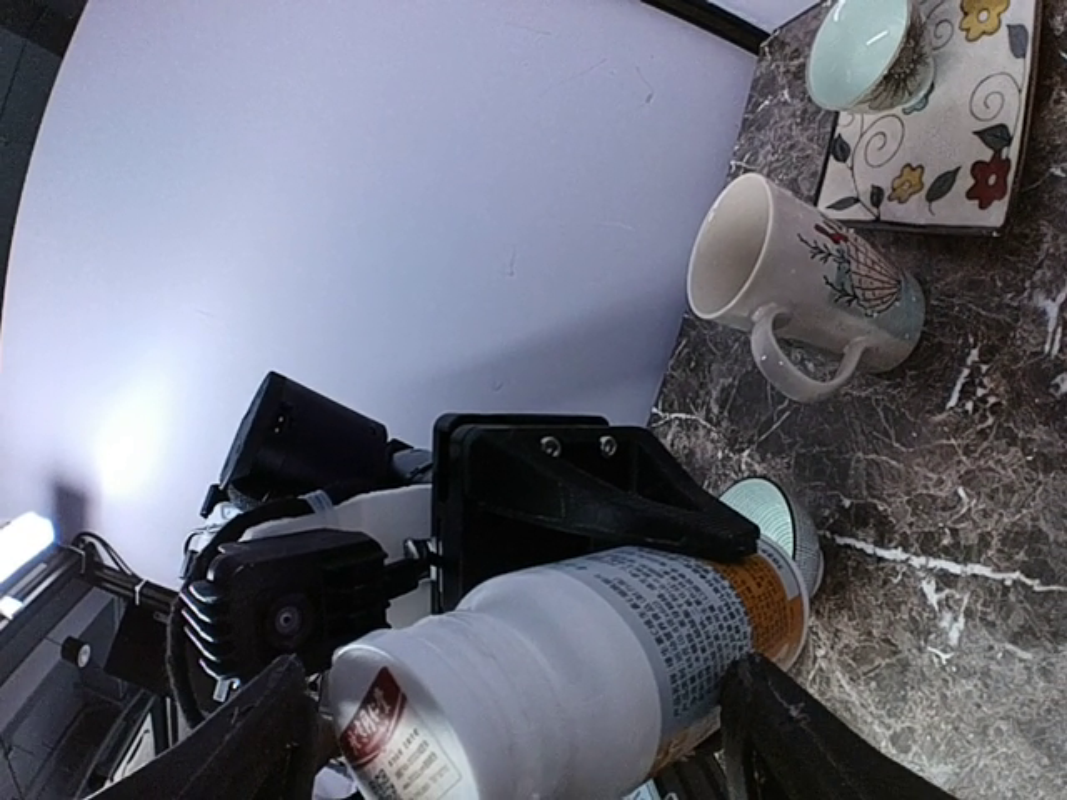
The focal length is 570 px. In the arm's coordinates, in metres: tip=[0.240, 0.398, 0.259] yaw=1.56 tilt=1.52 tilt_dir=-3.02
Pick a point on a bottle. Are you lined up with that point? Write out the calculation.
Bottle: at (572, 674)
Going straight down, the gripper lands at: (520, 691)
Error right in the picture ≈ 0.019 m
Error up in the picture ≈ -0.006 m (as if seen from straight overhead; perspective puts the point's pixel above the landing spot)
Picture right, in the arm's axes = (cos(yaw), sin(yaw)) = (cos(1.56), sin(1.56)) = (0.011, 1.000)
Picture up, in the arm's axes = (-sin(yaw), cos(yaw)) = (-1.000, 0.011)
Move = error right × picture right + error up × picture up = 0.019 × (0.011, 1.000) + (-0.006) × (-1.000, 0.011) = (0.006, 0.019) m
New position = tip + move = (0.240, 0.398) + (0.006, 0.019) = (0.246, 0.417) m
Length of the move = √(0.006² + 0.019²) = 0.01992 m
Lined up (within 0.02 m)? 0.01992 < 0.02, so yes
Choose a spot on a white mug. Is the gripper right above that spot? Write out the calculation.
White mug: at (776, 270)
Going straight down, the gripper lands at: (520, 691)
Error right in the picture ≈ 0.047 m
Error up in the picture ≈ 0.213 m
Picture right, in the arm's axes = (cos(yaw), sin(yaw)) = (cos(1.56), sin(1.56)) = (0.011, 1.000)
Picture up, in the arm's axes = (-sin(yaw), cos(yaw)) = (-1.000, 0.011)
Move = error right × picture right + error up × picture up = 0.047 × (0.011, 1.000) + 0.213 × (-1.000, 0.011) = (-0.212, 0.049) m
New position = tip + move = (0.240, 0.398) + (-0.212, 0.049) = (0.028, 0.447) m
Length of the move = √((-0.212)² + 0.049²) = 0.218 m
Lined up (within 0.02 m)? 0.218 ≥ 0.02, so no
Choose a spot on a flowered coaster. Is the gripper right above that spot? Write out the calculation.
Flowered coaster: at (936, 162)
Going straight down, the gripper lands at: (520, 691)
Error right in the picture ≈ 0.159 m
Error up in the picture ≈ 0.280 m
Picture right, in the arm's axes = (cos(yaw), sin(yaw)) = (cos(1.56), sin(1.56)) = (0.011, 1.000)
Picture up, in the arm's axes = (-sin(yaw), cos(yaw)) = (-1.000, 0.011)
Move = error right × picture right + error up × picture up = 0.159 × (0.011, 1.000) + 0.280 × (-1.000, 0.011) = (-0.278, 0.162) m
New position = tip + move = (0.240, 0.398) + (-0.278, 0.162) = (-0.038, 0.560) m
Length of the move = √((-0.278)² + 0.162²) = 0.322 m
Lined up (within 0.02 m)? 0.322 ≥ 0.02, so no
